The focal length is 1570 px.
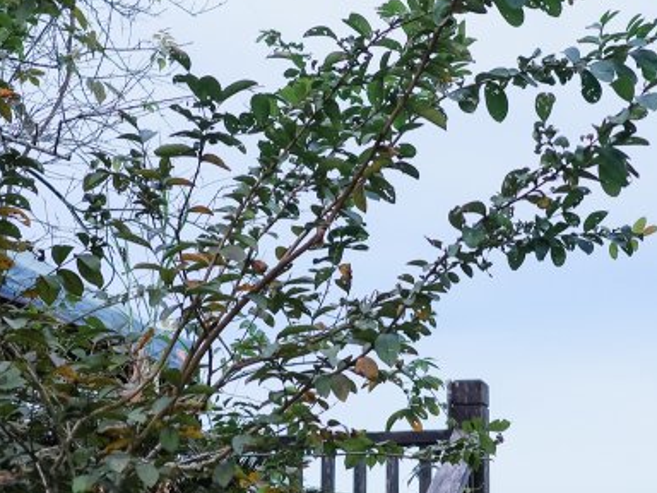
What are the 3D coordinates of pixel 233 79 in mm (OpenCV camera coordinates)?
(-189, -335, 3202)

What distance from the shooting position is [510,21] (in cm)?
295

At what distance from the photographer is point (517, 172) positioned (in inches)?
131

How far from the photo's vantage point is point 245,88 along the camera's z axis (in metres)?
3.19

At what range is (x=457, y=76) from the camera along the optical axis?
3.31 m

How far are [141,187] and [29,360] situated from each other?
0.53 m

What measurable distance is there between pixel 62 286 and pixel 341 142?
0.65 metres

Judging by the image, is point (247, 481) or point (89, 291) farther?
point (89, 291)

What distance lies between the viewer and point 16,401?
10.6ft

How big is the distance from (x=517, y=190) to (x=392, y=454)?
0.71 meters

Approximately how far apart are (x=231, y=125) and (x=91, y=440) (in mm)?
722

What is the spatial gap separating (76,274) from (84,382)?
23 cm

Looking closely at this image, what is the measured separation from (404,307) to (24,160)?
90 centimetres

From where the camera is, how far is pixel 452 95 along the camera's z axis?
3.13 metres

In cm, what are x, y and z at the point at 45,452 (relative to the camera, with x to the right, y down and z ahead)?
(-55, 40, 310)

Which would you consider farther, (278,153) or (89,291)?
(89,291)

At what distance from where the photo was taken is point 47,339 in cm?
304

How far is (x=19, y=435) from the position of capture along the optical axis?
3.13 metres

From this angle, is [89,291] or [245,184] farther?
[89,291]

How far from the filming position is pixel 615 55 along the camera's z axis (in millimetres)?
2950

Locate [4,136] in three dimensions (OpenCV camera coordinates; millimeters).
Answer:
(-786, -267, 3902)
